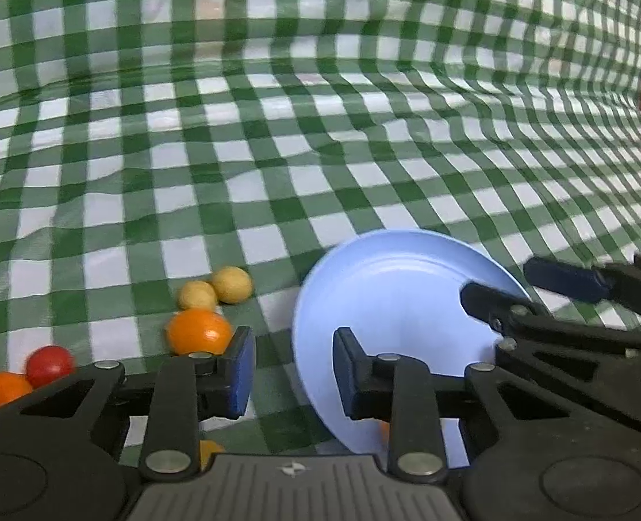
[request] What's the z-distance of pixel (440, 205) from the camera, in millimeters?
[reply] ~400 millimeters
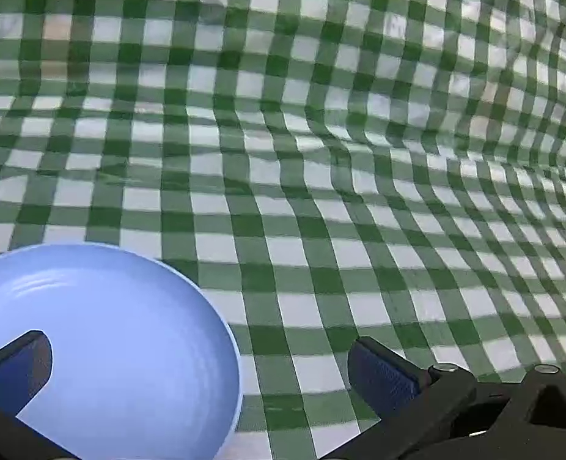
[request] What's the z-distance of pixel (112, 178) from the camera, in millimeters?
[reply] ~397 millimeters
